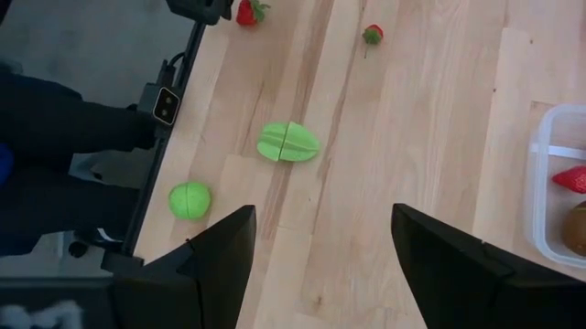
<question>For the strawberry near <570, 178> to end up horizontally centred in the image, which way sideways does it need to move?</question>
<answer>Left.</answer>
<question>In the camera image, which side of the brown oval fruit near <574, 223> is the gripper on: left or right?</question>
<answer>Left.</answer>
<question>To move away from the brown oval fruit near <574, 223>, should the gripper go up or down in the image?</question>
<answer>Up.</answer>
